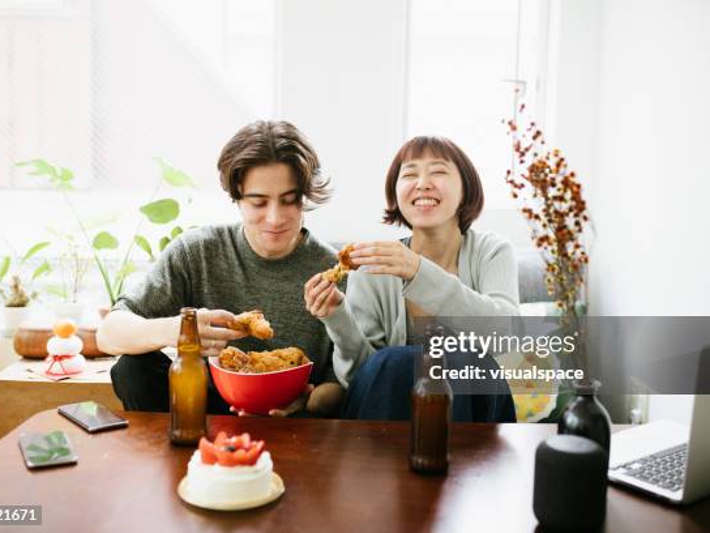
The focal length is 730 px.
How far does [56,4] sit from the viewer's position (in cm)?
353

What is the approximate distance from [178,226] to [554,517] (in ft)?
8.26

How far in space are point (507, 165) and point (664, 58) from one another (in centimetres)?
110

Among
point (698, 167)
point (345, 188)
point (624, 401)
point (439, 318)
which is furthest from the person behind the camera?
point (345, 188)

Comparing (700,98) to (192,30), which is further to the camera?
(192,30)

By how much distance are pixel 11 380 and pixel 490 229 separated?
2.17 meters

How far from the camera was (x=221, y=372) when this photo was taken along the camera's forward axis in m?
1.63

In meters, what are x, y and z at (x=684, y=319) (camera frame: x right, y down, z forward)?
(1.04, 0.17, 2.34)

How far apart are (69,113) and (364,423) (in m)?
2.68

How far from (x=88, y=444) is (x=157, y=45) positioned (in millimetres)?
2607

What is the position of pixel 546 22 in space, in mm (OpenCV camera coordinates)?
(896, -1141, 3460)

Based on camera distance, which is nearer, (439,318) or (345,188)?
(439,318)

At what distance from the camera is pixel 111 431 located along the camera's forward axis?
149cm

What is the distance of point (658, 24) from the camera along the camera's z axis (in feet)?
8.71

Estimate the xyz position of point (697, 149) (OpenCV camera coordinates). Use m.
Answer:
(1.05, -0.36, 2.27)

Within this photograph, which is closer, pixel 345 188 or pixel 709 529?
pixel 709 529

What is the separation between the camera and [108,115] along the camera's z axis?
3.59 m

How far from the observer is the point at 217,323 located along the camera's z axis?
179 cm

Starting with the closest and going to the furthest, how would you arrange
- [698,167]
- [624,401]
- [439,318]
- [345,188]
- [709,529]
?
1. [709,529]
2. [439,318]
3. [698,167]
4. [624,401]
5. [345,188]

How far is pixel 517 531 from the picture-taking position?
1114 mm

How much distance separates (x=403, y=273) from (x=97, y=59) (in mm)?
2437

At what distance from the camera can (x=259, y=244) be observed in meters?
2.12

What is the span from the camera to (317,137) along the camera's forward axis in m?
3.41
